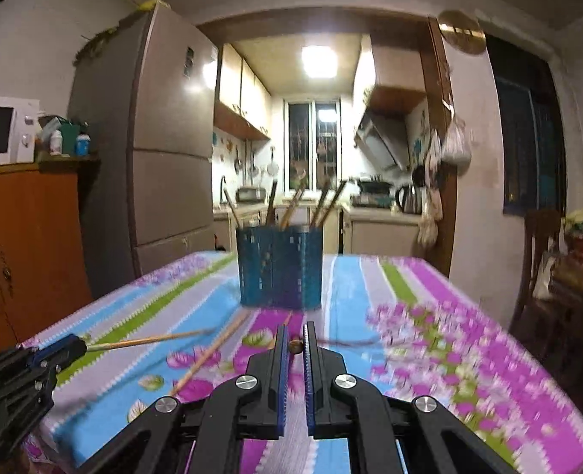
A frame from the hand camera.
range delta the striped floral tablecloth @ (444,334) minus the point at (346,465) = 180 millimeters
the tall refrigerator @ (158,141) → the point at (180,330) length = 810 millimeters
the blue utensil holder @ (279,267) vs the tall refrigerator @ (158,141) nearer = the blue utensil holder
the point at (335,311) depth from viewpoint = 422 millimeters
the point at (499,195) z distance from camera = 1178 millimeters
